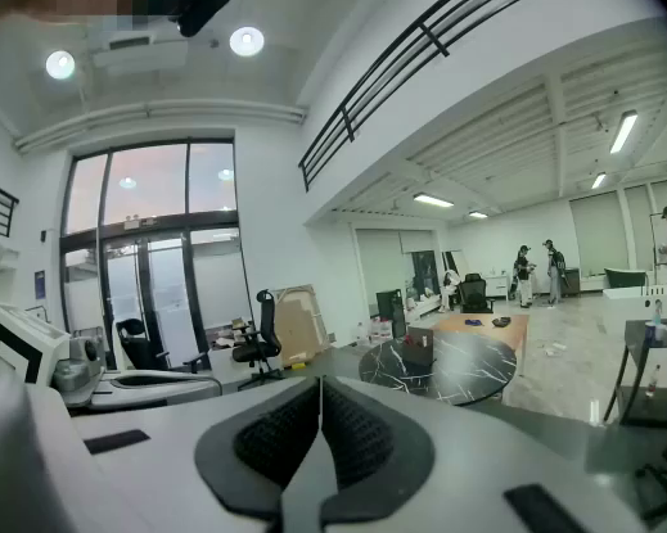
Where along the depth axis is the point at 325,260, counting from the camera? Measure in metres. 3.974 metres
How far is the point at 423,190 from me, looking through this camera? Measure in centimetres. 362.4 centimetres
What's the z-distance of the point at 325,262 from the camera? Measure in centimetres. 396.5 centimetres
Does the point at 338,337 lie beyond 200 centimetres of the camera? yes
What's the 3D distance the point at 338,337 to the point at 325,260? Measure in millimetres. 1615 millimetres
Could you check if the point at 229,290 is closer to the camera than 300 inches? yes
